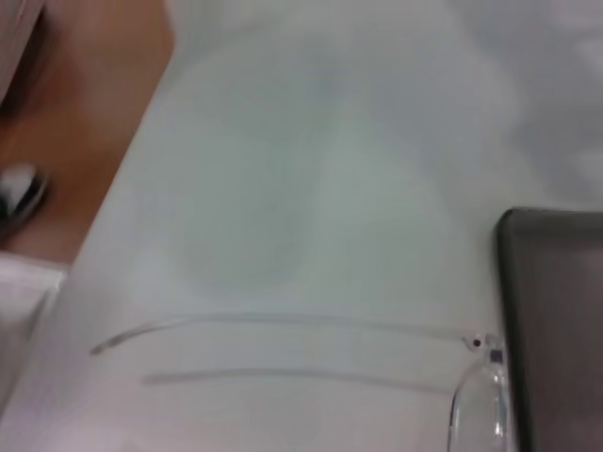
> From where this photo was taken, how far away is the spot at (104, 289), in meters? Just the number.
0.294
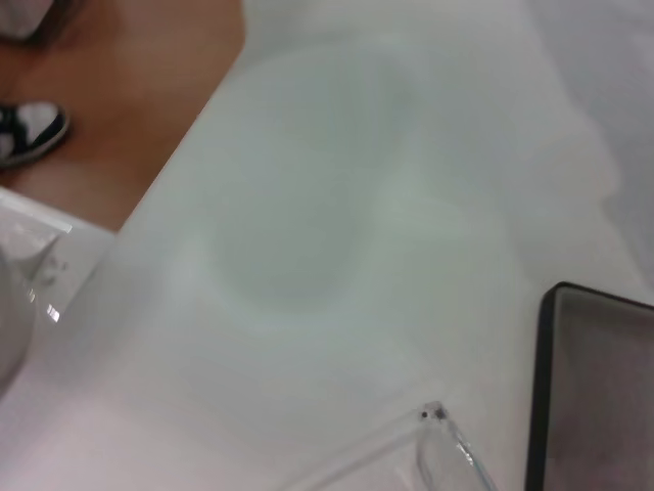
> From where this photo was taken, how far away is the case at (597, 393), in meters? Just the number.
0.309
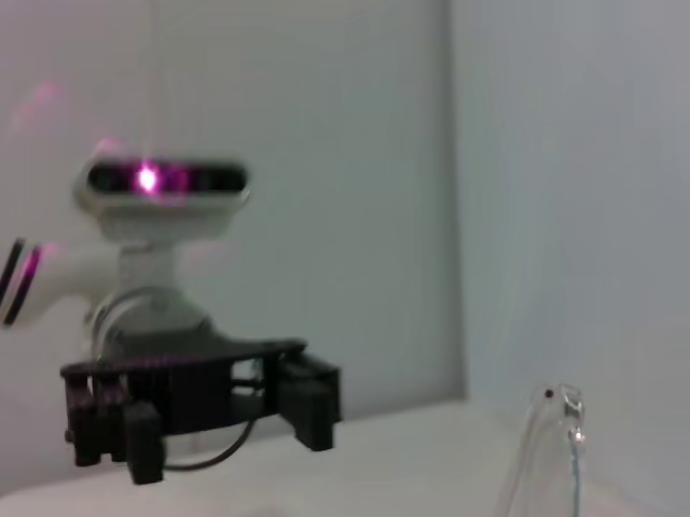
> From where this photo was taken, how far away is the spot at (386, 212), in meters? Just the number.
0.845
